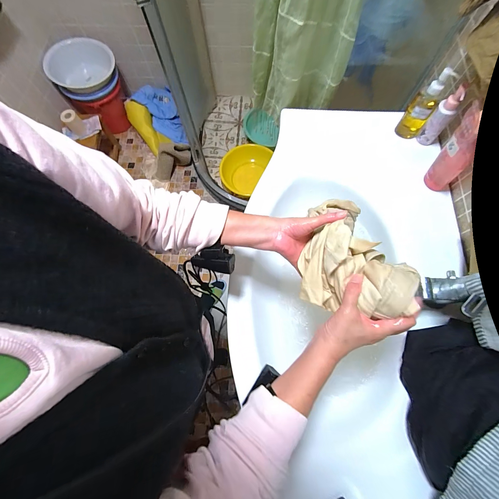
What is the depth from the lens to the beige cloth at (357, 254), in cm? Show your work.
Edges: (299, 274), (419, 274)
Actual span parallel to the image plane ~ 18.3 cm
Span in pixels = 419 - 299 = 120 px
Focal length ~ 250 px
Distance from the camera = focal length * actual span / span in pixels = 250 * 18.3 / 120 = 38.1 cm
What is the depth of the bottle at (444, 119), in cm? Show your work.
Edges: (463, 87), (421, 145)
Actual span parallel to the image plane ~ 17.1 cm
Span in pixels = sqrt((463 - 421)**2 + (145 - 87)**2) = 72 px
Distance from the camera = focal length * actual span / span in pixels = 250 * 17.1 / 72 = 59.4 cm
